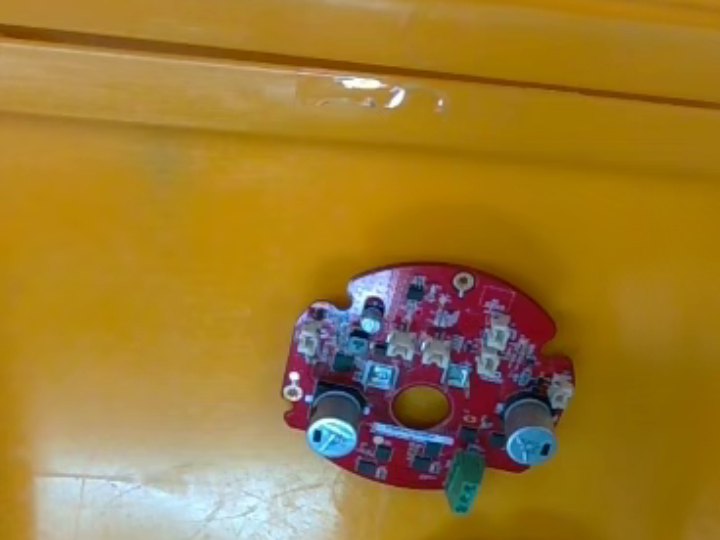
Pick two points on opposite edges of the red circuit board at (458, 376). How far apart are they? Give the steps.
Physical size ≈ 9.3 cm
Edges: (284, 376), (572, 376)
Size in the image = 572 − 284 = 288 px
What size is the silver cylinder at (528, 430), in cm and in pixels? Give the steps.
Physical size ≈ 2.1 cm
Edges: (523, 398), (534, 463)
Size in the image = √((534 − 523)² + (463 − 398)²) = 66 px
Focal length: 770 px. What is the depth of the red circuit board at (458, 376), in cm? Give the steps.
Distance = focal length × physical size / size in the image = 770 × 9.3 / 288 = 24.9 cm
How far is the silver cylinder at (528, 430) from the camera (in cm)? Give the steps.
Distance = focal length × physical size / size in the image = 770 × 2.1 / 66 = 24.5 cm
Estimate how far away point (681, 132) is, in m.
0.17
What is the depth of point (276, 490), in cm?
27.4
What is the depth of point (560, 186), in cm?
23.6
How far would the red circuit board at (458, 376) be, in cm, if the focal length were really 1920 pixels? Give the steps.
Distance = focal length × physical size / size in the image = 1920 × 9.3 / 288 = 62.0 cm
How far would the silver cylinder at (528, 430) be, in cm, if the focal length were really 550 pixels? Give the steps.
Distance = focal length × physical size / size in the image = 550 × 2.1 / 66 = 17.5 cm
